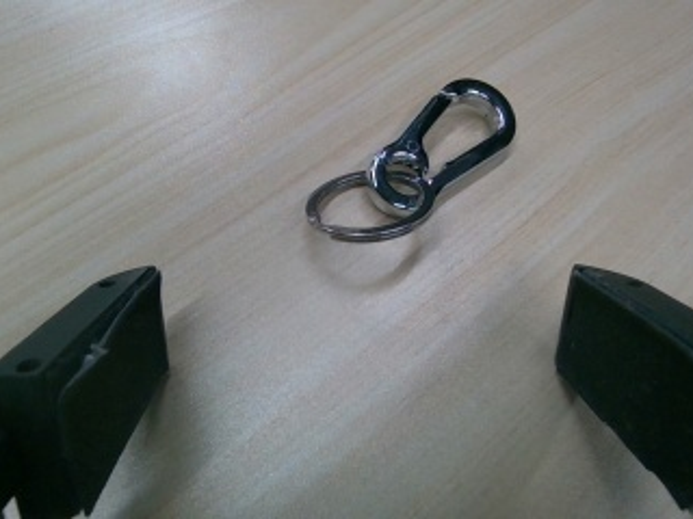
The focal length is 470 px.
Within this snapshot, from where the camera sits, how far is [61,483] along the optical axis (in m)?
0.058

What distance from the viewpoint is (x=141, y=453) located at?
9.0 cm

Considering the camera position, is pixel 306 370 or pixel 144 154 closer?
pixel 306 370

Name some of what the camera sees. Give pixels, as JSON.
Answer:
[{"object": "keyring", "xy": [414, 163]}]

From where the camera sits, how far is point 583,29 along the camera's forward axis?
0.522 ft

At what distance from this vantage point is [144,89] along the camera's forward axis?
13.5 centimetres

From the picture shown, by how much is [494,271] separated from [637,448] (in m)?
0.049

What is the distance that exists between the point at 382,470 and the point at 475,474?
1.8 cm

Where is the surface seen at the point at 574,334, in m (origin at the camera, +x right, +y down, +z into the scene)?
(0.041, 0.013, 0.087)

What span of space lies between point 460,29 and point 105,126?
0.115 metres

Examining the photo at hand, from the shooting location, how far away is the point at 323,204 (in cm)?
12.0

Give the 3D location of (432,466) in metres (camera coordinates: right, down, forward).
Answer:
(0.017, 0.041, 0.093)

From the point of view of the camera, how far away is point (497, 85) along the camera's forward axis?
0.144 m

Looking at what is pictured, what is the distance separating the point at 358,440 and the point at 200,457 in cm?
3.1

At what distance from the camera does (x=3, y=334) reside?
99 mm

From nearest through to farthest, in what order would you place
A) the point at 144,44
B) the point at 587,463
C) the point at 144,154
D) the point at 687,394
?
the point at 687,394
the point at 587,463
the point at 144,154
the point at 144,44

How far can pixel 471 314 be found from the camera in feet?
0.356

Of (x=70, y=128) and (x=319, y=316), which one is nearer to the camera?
(x=319, y=316)
